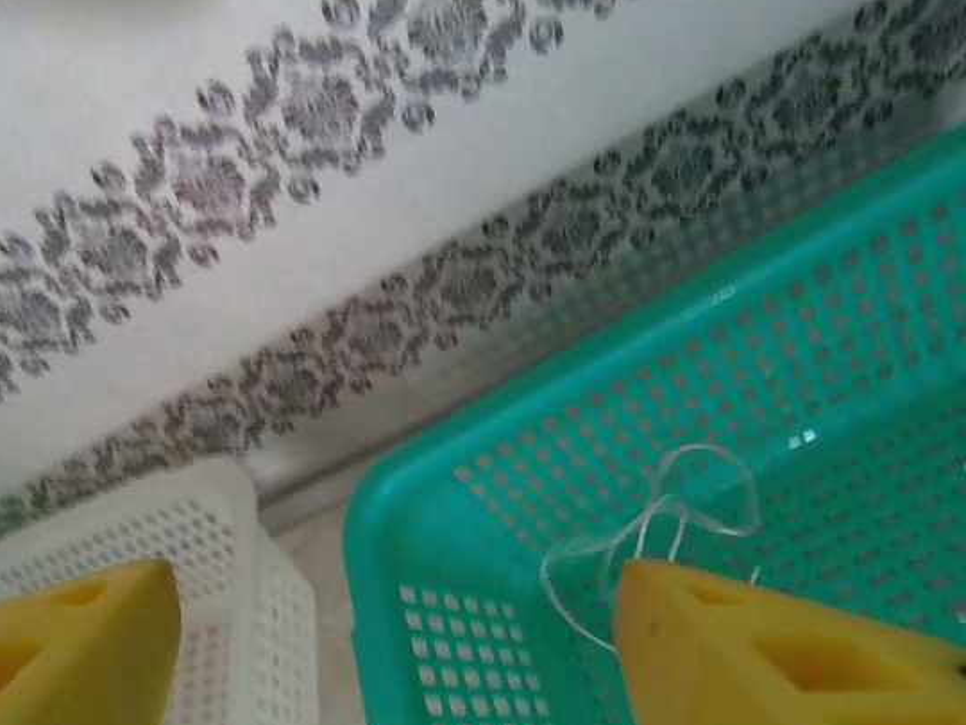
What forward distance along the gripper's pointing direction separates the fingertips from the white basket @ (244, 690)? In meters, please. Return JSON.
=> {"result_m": 0.122}
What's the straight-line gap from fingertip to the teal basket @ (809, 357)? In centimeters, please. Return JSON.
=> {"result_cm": 25.2}
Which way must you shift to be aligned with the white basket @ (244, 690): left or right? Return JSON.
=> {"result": "left"}
